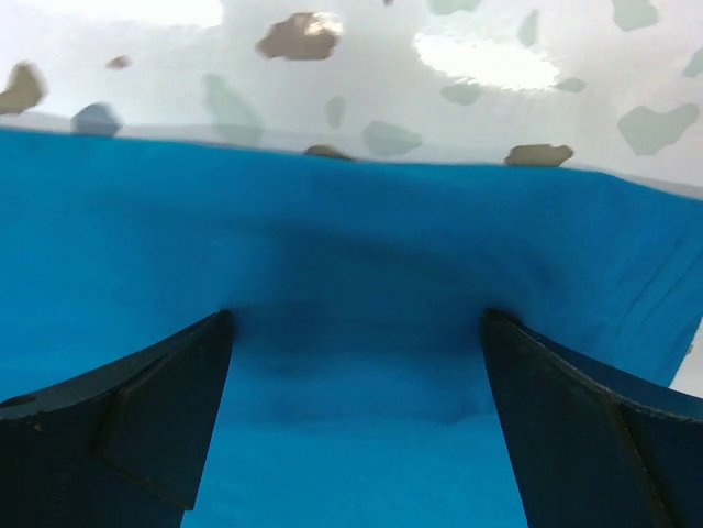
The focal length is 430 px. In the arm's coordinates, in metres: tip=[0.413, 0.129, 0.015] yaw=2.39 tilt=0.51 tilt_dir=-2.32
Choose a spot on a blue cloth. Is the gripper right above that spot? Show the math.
Blue cloth: at (357, 272)
Spot straight below the gripper: (356, 322)
Gap right in the image ≈ 0.001 m
Gap up in the image ≈ 0.020 m
Image right, in the arm's axes = (cos(yaw), sin(yaw)) = (cos(2.39), sin(2.39)) = (-0.731, 0.683)
Image up, in the arm's axes = (-sin(yaw), cos(yaw)) = (-0.683, -0.731)
Move = gap right × image right + gap up × image up = 0.001 × (-0.731, 0.683) + 0.020 × (-0.683, -0.731) = (-0.014, -0.014) m
Target = tip + move = (0.413, 0.129) + (-0.014, -0.014) = (0.399, 0.115) m
Distance to move = √((-0.014)² + (-0.014)²) = 0.01980 m
Lined up (within 0.02 m)? 0.01980 < 0.02, so yes
